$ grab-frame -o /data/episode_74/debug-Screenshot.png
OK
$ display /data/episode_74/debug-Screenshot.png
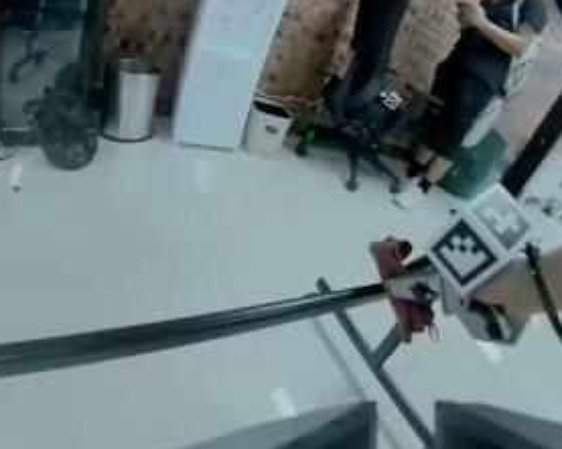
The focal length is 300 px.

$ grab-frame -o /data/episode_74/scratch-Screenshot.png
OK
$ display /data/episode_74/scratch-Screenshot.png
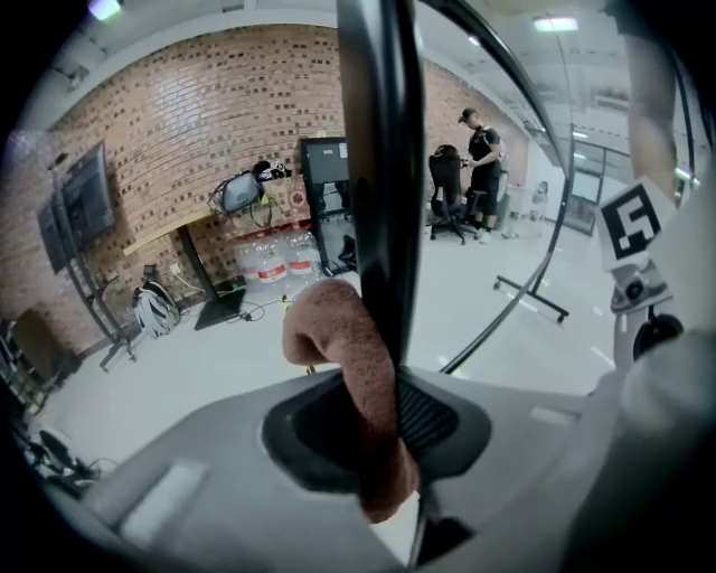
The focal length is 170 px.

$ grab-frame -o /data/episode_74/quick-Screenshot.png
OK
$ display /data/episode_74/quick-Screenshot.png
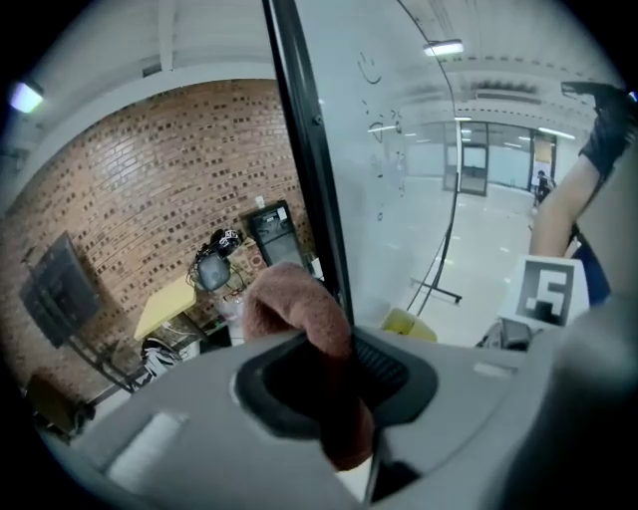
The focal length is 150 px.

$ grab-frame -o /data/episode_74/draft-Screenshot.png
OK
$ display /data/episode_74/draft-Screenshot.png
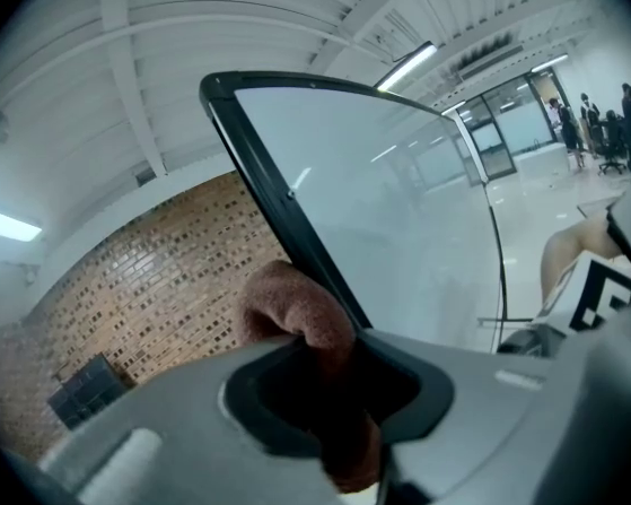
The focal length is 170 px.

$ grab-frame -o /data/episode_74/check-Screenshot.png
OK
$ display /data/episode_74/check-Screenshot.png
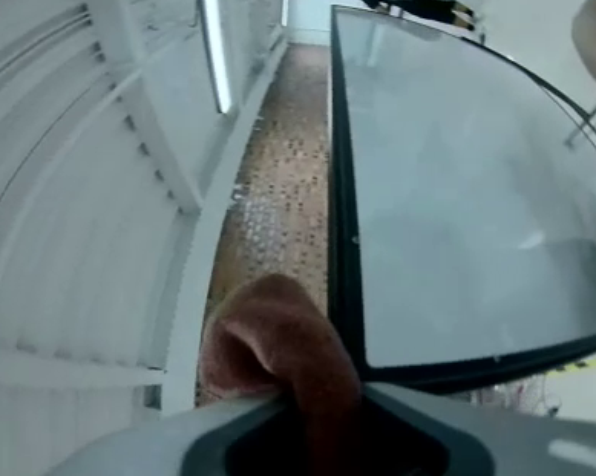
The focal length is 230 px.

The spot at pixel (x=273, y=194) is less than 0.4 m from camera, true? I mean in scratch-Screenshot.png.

no

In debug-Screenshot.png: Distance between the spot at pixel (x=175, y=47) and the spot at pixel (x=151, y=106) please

about 0.36 m

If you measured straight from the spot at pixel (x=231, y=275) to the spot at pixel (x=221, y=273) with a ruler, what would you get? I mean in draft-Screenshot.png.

about 0.09 m

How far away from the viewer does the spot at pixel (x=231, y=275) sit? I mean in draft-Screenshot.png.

about 1.44 m

